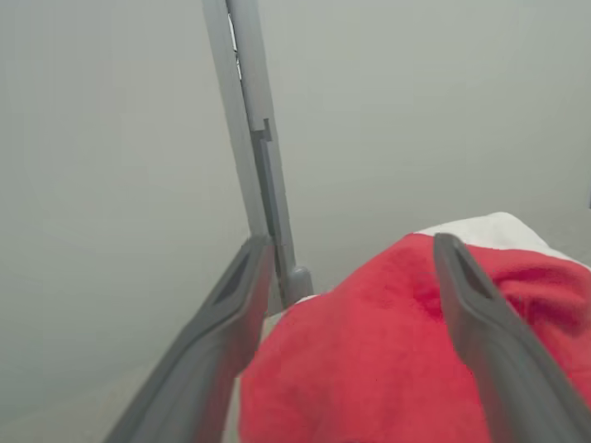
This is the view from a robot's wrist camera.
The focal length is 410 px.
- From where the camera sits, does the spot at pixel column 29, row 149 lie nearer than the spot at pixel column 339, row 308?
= No
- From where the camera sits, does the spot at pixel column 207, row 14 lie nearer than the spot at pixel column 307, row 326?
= No
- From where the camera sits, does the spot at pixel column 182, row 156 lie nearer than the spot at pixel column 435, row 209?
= Yes
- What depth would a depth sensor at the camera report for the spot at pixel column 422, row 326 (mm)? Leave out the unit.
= 150
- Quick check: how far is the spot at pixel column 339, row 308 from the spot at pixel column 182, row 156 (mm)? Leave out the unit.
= 446
